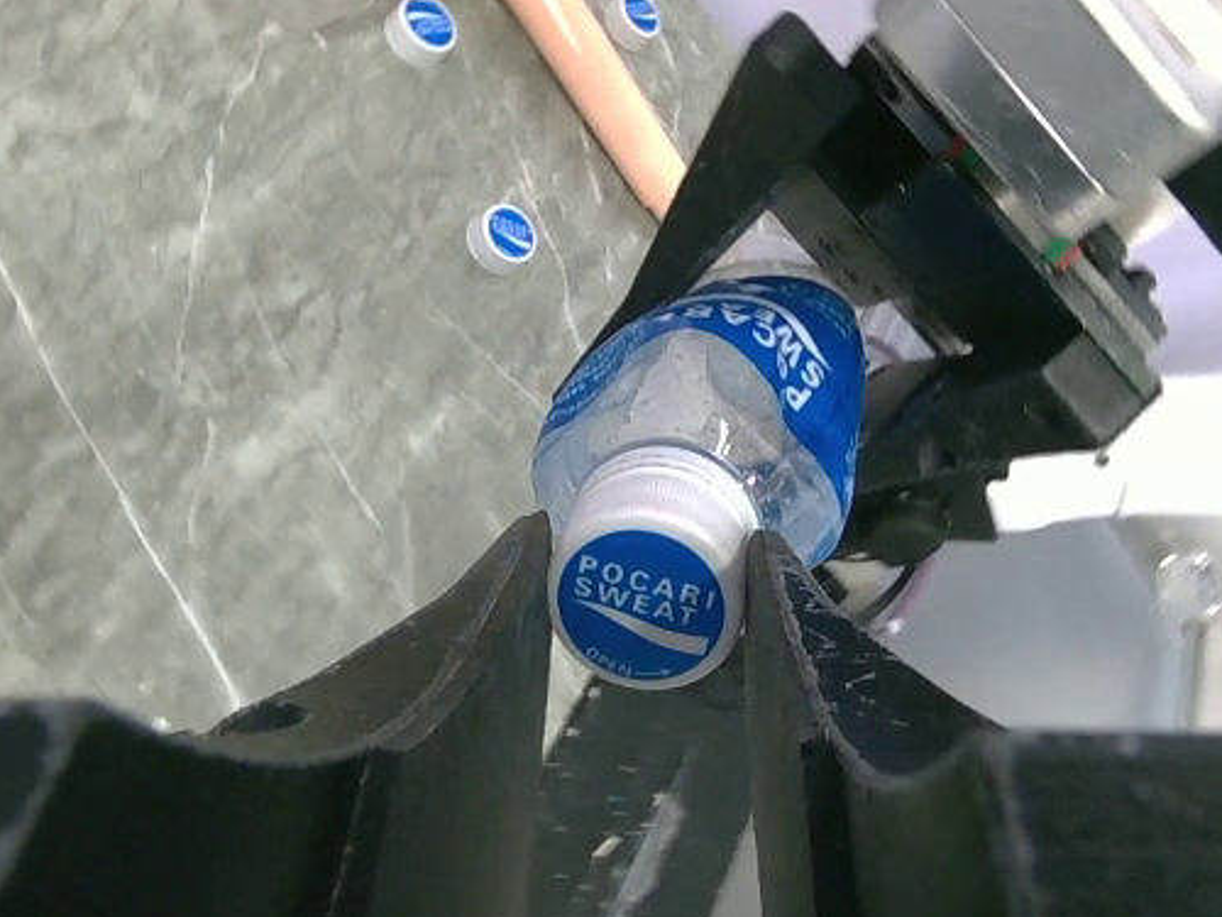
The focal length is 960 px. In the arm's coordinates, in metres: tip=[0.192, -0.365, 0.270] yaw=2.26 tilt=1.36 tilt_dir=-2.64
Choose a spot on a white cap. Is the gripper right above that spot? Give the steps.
White cap: pixel (653, 546)
Going straight down, the gripper lands at: (185, 695)
Offset right in the image ≈ -0.011 m (measured in the arm's xy plane; from this camera angle, the point appears right of the landing spot)
Offset up in the image ≈ -0.005 m (measured in the arm's xy plane; from this camera angle, the point appears above the landing spot)
Image right, in the arm's axes = (cos(yaw), sin(yaw)) = (cos(2.26), sin(2.26)) = (-0.636, 0.772)
Image up, in the arm's axes = (-sin(yaw), cos(yaw)) = (-0.772, -0.636)
Move = offset right × image right + offset up × image up = -0.011 × (-0.636, 0.772) + (-0.005) × (-0.772, -0.636) = (0.011, -0.005) m
Goal = tip + move = (0.192, -0.365) + (0.011, -0.005) = (0.203, -0.370) m
Distance to move = √(0.011² + (-0.005)²) = 0.012 m
Lined up (within 0.02 m)? 0.012 < 0.02, so yes
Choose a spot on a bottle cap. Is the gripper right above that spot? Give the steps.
Bottle cap: pixel (499, 238)
Going straight down, the gripper lands at: (185, 695)
Offset right in the image ≈ 0.085 m
Offset up in the image ≈ 0.214 m
Image right, in the arm's axes = (cos(yaw), sin(yaw)) = (cos(2.26), sin(2.26)) = (-0.636, 0.772)
Image up, in the arm's axes = (-sin(yaw), cos(yaw)) = (-0.772, -0.636)
Move = offset right × image right + offset up × image up = 0.085 × (-0.636, 0.772) + 0.214 × (-0.772, -0.636) = (-0.219, -0.070) m
Goal = tip + move = (0.192, -0.365) + (-0.219, -0.070) = (-0.027, -0.435) m
Distance to move = √((-0.219)² + (-0.070)²) = 0.230 m
Lined up (within 0.02 m)? 0.230 ≥ 0.02, so no
